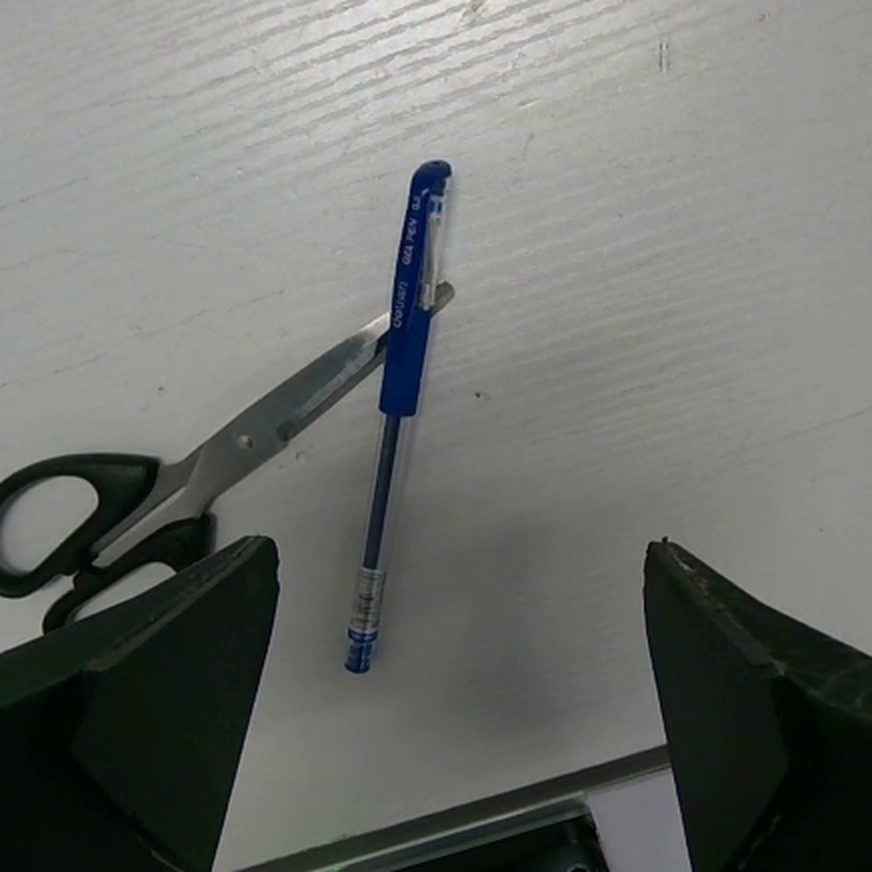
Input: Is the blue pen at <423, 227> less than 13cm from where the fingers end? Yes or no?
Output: yes
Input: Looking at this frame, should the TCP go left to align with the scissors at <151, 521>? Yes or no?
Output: yes
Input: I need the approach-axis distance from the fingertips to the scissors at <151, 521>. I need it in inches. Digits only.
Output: 1.9
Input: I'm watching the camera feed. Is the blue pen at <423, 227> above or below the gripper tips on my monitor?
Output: above
